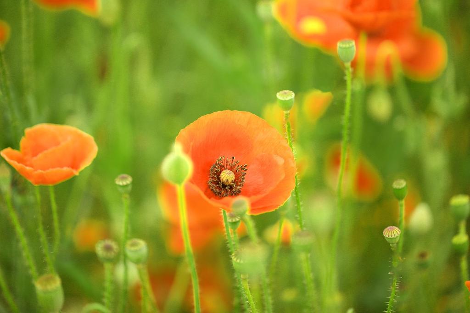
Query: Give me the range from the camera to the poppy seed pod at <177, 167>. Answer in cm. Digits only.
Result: 35.5
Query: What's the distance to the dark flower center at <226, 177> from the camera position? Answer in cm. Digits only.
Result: 42.5
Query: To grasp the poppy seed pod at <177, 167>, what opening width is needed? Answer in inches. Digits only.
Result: 0.5
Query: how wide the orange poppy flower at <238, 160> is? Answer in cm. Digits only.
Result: 6.1
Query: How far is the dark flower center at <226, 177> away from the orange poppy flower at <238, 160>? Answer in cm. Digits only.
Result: 1.1
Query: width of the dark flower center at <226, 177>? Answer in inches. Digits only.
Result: 0.8
